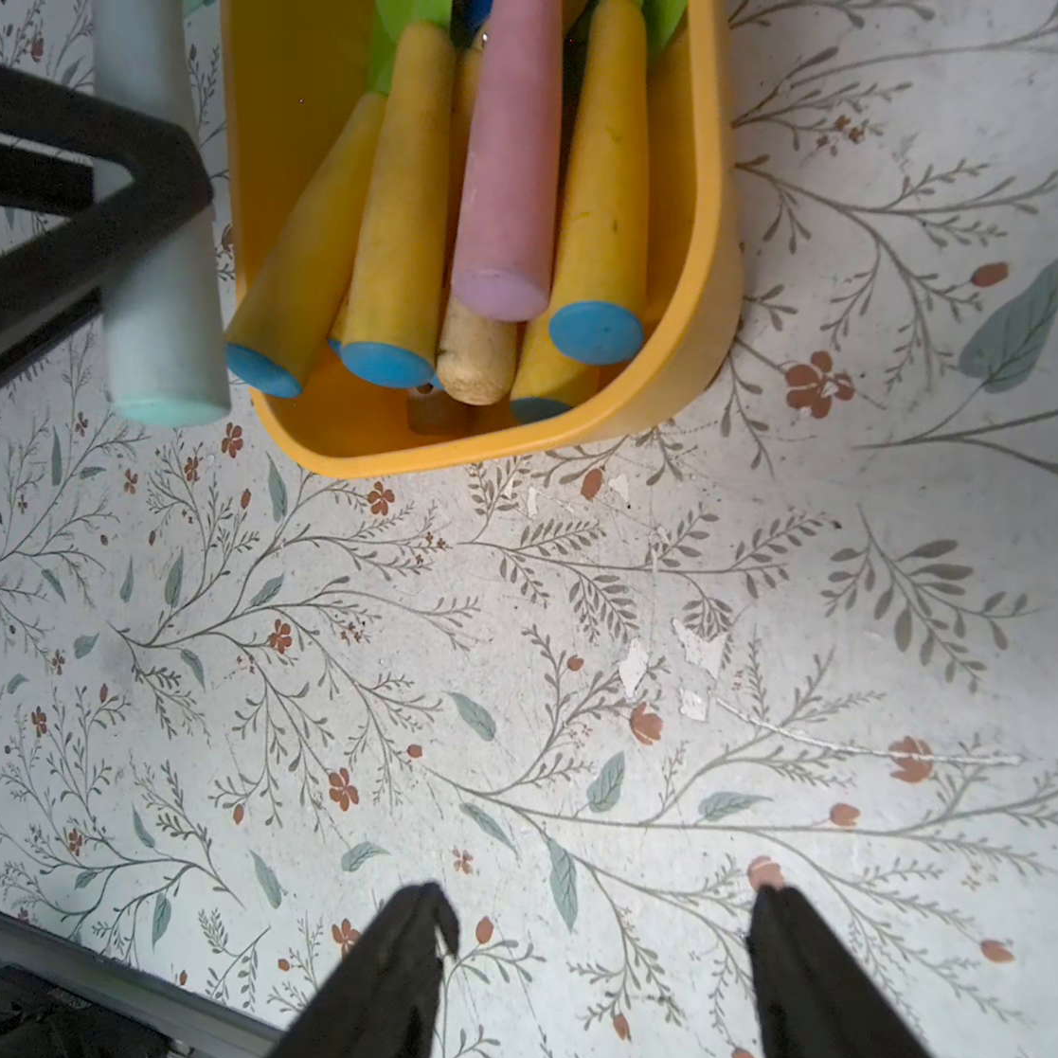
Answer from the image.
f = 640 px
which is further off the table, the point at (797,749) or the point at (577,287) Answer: The point at (577,287)
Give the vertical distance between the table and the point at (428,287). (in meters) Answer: 0.058 metres
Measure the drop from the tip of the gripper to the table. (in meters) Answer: 0.118 metres
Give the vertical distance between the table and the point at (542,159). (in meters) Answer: 0.054 metres
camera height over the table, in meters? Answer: 0.203 metres
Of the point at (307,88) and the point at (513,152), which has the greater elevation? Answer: The point at (513,152)
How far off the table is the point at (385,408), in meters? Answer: 0.031 metres
